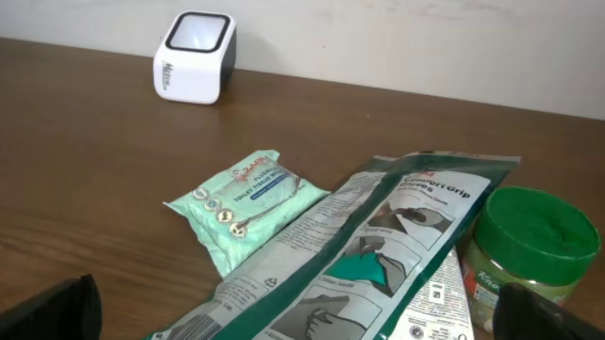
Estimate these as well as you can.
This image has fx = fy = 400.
1. How far into the scene is the spot at pixel (137, 315), counting from the camera?
0.274 m
2. i need the depth for the spot at pixel (447, 1)
0.541 m
3. Find which of the spot at pixel (337, 182) and the spot at pixel (530, 301) lies farther from the camera.
The spot at pixel (337, 182)
4. Of the two, the spot at pixel (60, 150) and the spot at pixel (304, 62), which one is farther back?
The spot at pixel (304, 62)
5. Give me the depth of the spot at pixel (560, 79).
0.576 m
6. how far apart the spot at pixel (530, 301) and the spot at pixel (447, 1)
0.544 m
7. What is the Euclidean distance between the spot at pixel (304, 62) and the spot at pixel (560, 79)?
0.369 m
